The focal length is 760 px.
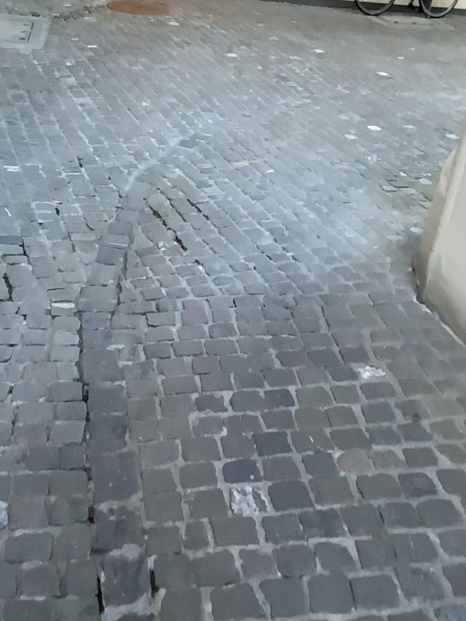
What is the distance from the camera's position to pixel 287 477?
2.02 metres

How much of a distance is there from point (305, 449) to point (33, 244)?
1.66 meters

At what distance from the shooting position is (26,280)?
116 inches

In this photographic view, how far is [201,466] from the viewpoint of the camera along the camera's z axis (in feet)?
6.71

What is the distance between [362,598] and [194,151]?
3.28 meters

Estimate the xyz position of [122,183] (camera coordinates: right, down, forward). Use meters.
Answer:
(-0.58, -0.66, 3.96)

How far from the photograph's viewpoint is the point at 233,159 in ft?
14.6

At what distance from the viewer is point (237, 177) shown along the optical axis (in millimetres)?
4171

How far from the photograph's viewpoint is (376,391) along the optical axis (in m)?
2.39

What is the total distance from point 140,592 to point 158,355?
98cm

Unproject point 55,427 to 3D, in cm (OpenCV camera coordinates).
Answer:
(-51, 33, 216)

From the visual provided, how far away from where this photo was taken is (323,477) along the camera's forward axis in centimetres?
203

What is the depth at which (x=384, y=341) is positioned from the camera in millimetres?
2653

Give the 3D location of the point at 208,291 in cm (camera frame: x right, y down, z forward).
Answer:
(-10, -7, 296)

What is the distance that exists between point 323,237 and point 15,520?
2086mm

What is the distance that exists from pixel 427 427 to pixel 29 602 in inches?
47.7

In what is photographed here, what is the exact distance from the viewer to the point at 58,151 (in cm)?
429
